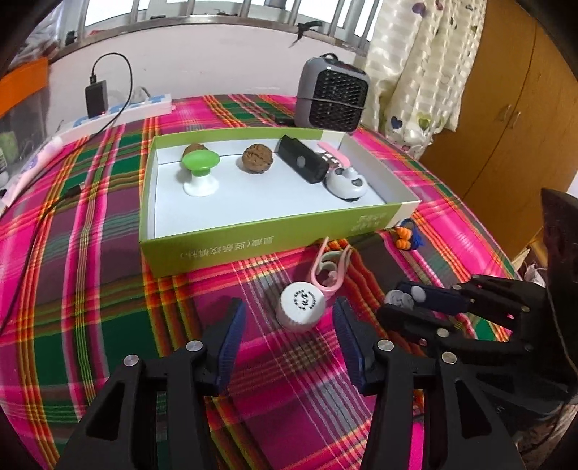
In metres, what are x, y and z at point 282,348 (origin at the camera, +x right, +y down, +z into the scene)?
(-0.004, 0.059, 0.118)

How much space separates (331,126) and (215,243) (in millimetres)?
285

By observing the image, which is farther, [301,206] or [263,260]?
[301,206]

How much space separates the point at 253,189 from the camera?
0.655ft

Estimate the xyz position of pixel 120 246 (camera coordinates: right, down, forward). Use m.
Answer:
(-0.126, 0.000, 0.132)

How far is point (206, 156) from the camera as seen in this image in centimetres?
17.0

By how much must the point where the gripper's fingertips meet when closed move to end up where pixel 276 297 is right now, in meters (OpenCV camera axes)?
(-0.008, -0.002, 0.008)

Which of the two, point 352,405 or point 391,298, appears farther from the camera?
point 391,298

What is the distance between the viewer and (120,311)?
0.343 ft

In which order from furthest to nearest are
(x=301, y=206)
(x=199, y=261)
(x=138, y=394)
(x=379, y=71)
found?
(x=379, y=71) > (x=301, y=206) > (x=199, y=261) > (x=138, y=394)

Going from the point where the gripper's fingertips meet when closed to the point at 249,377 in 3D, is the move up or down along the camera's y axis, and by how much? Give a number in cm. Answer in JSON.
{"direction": "down", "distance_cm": 3.6}

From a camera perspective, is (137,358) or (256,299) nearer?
(137,358)

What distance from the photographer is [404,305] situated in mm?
136

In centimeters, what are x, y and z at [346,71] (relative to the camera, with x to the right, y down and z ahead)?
(8.4, -25.5, 24.5)

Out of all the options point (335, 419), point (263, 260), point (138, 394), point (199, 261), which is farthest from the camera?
point (263, 260)

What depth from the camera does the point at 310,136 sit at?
0.830ft

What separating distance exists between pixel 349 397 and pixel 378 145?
1.380 ft

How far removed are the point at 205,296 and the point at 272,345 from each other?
50 mm

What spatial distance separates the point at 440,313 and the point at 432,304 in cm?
3.5

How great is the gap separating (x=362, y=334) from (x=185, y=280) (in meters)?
0.11

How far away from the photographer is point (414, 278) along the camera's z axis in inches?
6.88

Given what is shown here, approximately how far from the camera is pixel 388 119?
647 millimetres

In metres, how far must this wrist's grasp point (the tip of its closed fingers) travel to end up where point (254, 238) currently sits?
0.04

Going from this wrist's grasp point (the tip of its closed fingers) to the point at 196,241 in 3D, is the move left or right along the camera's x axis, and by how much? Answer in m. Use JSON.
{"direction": "left", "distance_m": 0.051}

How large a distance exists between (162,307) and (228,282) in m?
0.04

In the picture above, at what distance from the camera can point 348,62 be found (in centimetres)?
52.7

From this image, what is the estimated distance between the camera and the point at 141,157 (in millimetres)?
205
